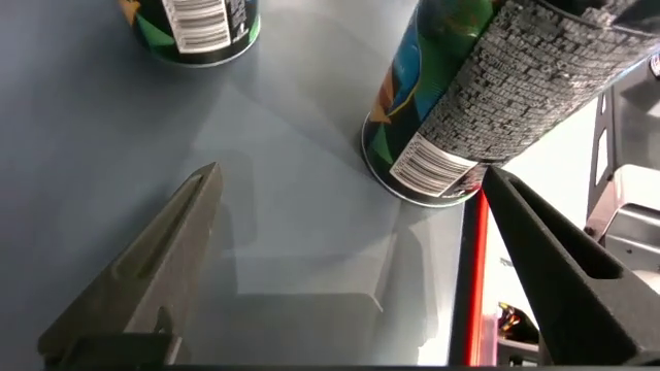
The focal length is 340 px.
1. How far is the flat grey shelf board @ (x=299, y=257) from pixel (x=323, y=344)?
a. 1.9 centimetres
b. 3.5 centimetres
b.
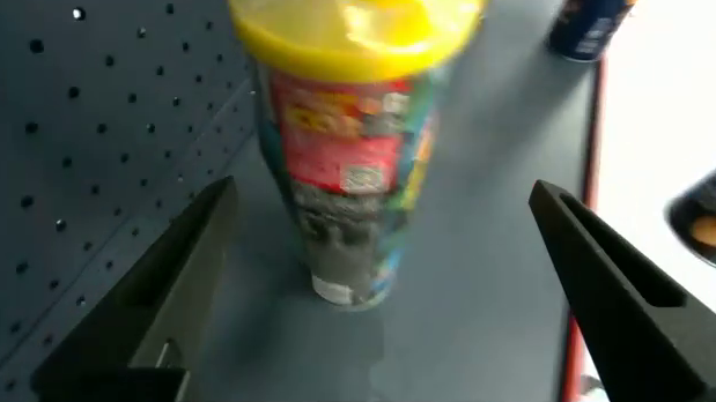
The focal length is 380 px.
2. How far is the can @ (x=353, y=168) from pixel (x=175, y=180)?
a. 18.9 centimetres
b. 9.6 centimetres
a.
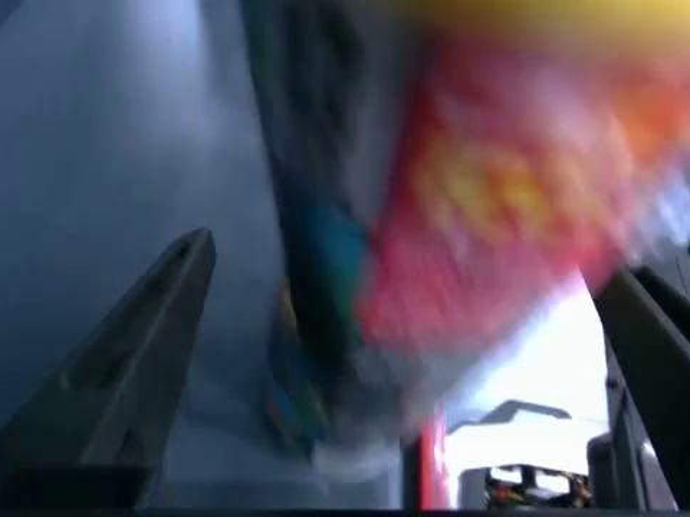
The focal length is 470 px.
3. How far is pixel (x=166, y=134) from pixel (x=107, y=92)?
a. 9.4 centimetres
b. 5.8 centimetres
b.
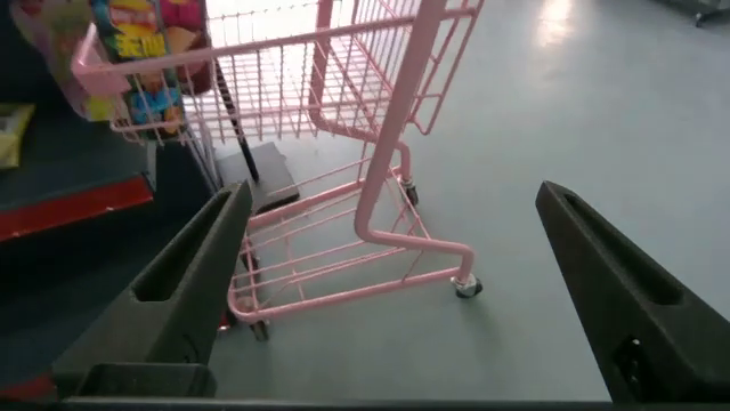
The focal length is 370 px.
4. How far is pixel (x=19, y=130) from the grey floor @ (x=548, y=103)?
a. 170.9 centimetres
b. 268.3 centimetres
a.
